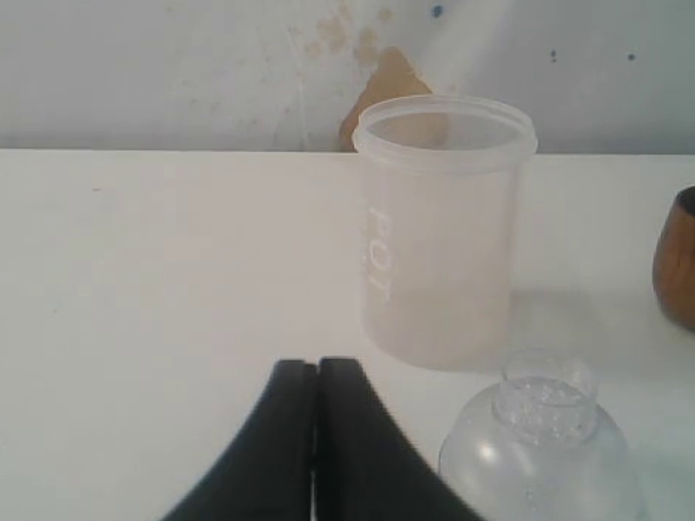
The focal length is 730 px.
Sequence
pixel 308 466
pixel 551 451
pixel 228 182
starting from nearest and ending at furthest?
pixel 308 466
pixel 551 451
pixel 228 182

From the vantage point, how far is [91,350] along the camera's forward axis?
451 mm

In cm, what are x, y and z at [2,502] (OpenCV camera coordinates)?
(-16.4, 11.5, 35.3)

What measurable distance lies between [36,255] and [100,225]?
61mm

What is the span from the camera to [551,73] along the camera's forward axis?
724 millimetres

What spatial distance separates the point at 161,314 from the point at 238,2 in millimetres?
352

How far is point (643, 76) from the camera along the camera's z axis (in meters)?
0.725

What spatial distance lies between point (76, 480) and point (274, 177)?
37.0 centimetres

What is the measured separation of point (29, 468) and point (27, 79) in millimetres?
492

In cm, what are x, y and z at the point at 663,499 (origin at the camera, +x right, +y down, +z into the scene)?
(14.7, 11.1, 36.5)

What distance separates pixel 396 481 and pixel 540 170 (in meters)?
0.649

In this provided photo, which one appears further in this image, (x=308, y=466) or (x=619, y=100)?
(x=619, y=100)

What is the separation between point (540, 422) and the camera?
31.8 cm

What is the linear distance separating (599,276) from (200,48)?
1.418 ft

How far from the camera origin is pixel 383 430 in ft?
0.308

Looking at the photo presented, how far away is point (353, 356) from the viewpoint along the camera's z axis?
451mm

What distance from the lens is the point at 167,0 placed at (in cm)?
69.0

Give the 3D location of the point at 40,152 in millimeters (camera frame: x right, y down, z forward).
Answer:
(-313, -110, 729)

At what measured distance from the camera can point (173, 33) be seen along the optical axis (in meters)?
0.706

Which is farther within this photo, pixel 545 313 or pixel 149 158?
pixel 149 158

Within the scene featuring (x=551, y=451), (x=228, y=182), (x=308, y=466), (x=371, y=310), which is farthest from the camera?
(x=228, y=182)

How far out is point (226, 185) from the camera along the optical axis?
0.665 metres

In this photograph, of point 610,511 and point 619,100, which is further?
point 619,100
